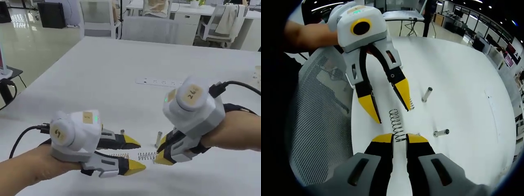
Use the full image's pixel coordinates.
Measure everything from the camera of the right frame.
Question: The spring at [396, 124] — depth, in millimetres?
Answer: 206

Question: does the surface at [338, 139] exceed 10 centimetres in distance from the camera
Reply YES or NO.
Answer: YES.

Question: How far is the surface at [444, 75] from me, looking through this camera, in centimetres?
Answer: 29.1

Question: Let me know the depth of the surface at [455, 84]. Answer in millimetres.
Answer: 272

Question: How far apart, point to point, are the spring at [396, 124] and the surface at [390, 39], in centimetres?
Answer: 18.3

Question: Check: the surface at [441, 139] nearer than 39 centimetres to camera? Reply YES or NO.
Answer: YES.

